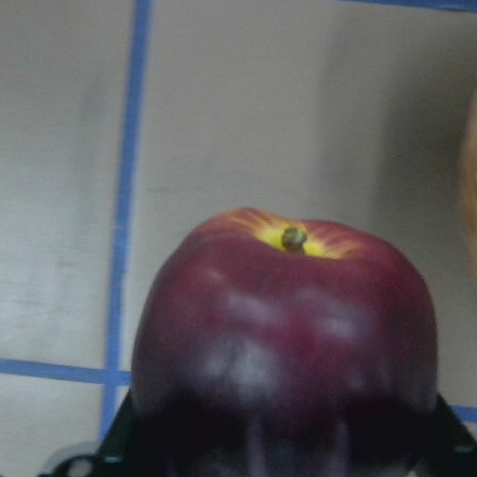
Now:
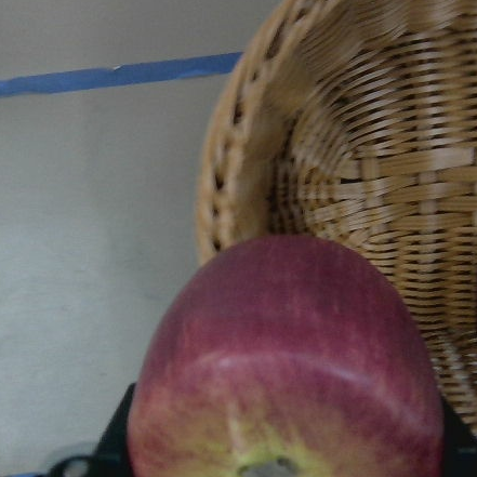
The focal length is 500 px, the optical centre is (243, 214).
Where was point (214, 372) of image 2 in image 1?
moved
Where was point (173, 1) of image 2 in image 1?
out of view
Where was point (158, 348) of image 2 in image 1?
moved
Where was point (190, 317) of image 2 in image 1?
moved
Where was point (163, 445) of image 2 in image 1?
moved
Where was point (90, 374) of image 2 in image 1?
hidden
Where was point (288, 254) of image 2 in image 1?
moved
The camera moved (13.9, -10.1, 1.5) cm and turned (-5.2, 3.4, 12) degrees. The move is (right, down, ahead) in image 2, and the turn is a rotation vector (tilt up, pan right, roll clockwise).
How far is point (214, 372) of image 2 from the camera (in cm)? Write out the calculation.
In image 1: it moved, so can't triangulate
Estimated depth ≈ 11.1 cm
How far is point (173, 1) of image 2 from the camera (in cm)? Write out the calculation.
In image 1: out of view, so can't triangulate
Estimated depth ≈ 23.8 cm
